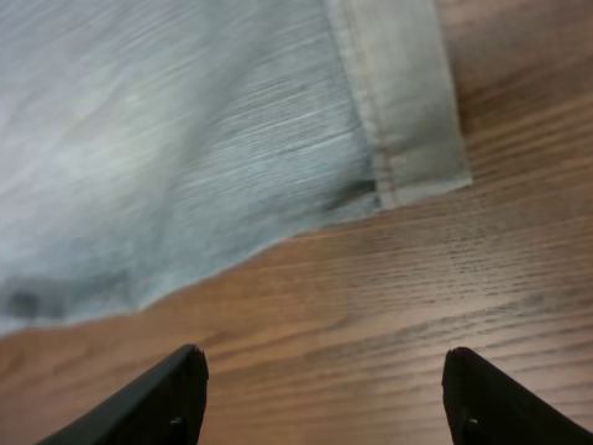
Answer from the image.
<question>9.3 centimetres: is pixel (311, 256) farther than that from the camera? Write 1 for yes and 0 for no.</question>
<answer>1</answer>
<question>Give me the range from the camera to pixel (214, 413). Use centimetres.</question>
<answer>The camera is 25.6 centimetres from pixel (214, 413).</answer>
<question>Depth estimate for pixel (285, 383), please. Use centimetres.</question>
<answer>22.7 centimetres.</answer>
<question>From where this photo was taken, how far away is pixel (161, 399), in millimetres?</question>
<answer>Depth: 73 millimetres.</answer>
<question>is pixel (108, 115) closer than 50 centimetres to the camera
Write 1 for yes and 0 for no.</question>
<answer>1</answer>
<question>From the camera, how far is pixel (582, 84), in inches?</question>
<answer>The depth is 5.2 inches.</answer>
